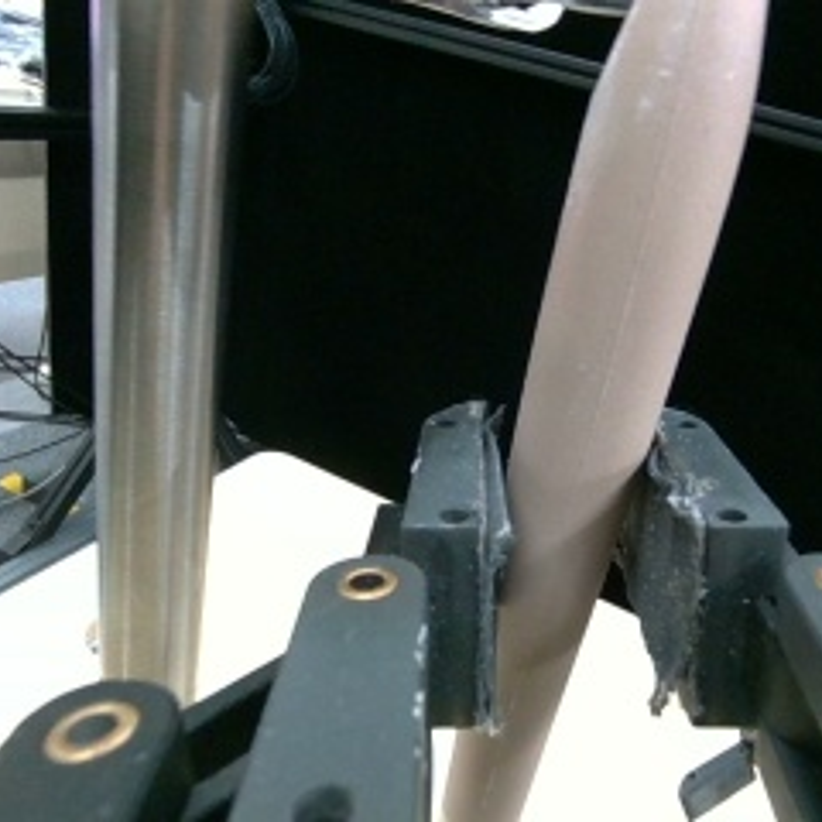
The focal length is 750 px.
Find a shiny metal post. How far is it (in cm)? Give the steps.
Position in the image: (162, 327)
Edges: (94, 351), (217, 351)
Span in pixels = 217 - 94 = 123 px
Actual span ≈ 1.7 cm
Depth = focal length * actual span / span in pixels = 750 * 1.7 / 123 = 10.4 cm
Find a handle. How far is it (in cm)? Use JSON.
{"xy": [614, 344], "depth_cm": 8.4}
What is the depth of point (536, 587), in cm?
10.1
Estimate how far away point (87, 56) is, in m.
1.13
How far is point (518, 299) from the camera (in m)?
1.18
